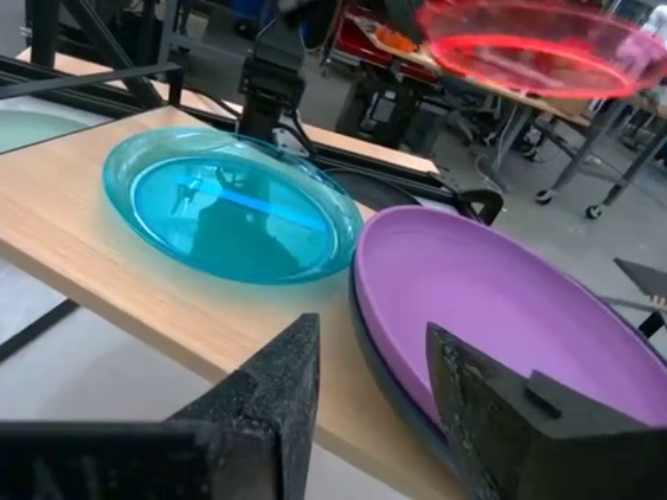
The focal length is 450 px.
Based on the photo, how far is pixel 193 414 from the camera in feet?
0.196

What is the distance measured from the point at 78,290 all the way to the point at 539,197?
12.167 feet

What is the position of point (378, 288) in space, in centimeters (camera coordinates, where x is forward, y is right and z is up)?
(22.0, 2.2, -1.9)

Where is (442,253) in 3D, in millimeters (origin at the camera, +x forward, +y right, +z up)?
(279, 67, -2)

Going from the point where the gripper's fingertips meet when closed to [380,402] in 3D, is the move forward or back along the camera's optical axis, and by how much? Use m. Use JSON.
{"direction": "forward", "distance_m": 0.087}

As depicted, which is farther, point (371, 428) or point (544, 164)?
point (544, 164)

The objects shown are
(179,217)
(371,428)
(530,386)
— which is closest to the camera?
(530,386)

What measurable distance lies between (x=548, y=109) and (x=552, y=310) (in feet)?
10.410

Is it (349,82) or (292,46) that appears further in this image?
(349,82)

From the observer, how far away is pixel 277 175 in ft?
1.024

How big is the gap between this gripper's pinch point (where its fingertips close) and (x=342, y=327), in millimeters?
117

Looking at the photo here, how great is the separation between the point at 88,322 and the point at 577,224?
361.8 cm

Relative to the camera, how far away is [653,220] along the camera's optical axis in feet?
13.424

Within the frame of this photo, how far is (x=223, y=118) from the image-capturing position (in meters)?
0.681

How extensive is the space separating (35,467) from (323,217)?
263 mm

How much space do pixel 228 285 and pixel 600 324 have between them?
21.7cm

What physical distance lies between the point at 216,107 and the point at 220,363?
62.3cm

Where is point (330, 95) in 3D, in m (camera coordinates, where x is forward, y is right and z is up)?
(3.532, -0.029, 1.213)

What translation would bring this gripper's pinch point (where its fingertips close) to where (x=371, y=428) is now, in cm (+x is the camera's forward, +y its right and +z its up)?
(7.5, 0.7, -5.4)

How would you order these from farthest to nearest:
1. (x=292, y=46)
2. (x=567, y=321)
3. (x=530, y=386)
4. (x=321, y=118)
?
(x=321, y=118)
(x=292, y=46)
(x=567, y=321)
(x=530, y=386)

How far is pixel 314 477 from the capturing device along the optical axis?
31.2cm

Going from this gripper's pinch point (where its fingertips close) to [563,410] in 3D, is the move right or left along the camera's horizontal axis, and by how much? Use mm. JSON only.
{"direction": "right", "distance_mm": 23}

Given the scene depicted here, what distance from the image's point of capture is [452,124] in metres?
3.985

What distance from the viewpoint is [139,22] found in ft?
8.197

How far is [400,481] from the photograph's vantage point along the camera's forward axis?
6.90 inches

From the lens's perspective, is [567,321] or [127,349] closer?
[567,321]

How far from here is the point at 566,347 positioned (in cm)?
25.7
